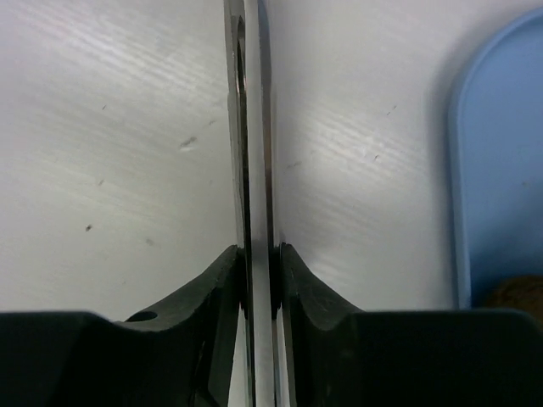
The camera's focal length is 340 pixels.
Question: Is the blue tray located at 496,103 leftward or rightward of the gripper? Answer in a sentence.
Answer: With the gripper as reference, the blue tray located at 496,103 sits to the right.

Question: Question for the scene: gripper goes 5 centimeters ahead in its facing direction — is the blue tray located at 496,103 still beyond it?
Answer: no

